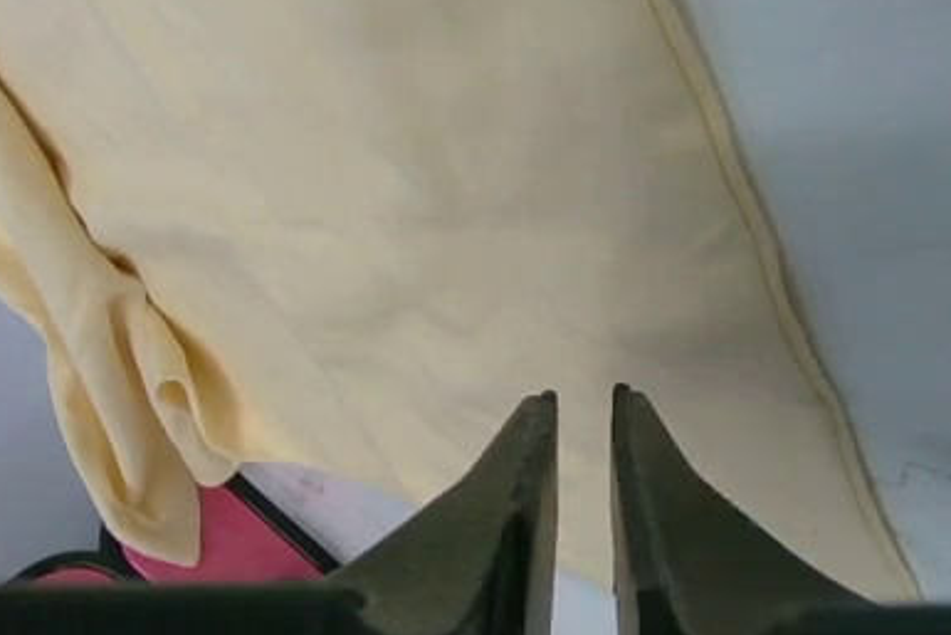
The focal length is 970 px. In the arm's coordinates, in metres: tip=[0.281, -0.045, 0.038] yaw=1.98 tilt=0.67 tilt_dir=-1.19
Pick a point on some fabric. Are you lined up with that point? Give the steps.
Fabric: at (265, 18)
Where the gripper would land if lowered vertically: (679, 308)
Error right in the image ≈ -0.097 m
Error up in the image ≈ 0.018 m
Image right, in the arm's axes = (cos(yaw), sin(yaw)) = (cos(1.98), sin(1.98)) = (-0.398, 0.917)
Image up, in the arm's axes = (-sin(yaw), cos(yaw)) = (-0.917, -0.398)
Move = error right · image right + error up · image up = -0.097 · (-0.398, 0.917) + 0.018 · (-0.917, -0.398) = (0.022, -0.096) m
Goal = tip + move = (0.281, -0.045) + (0.022, -0.096) = (0.303, -0.141) m
Length of the move = √(0.022² + (-0.096)²) = 0.098 m
Lined up (within 0.02 m)? 0.098 ≥ 0.02, so no
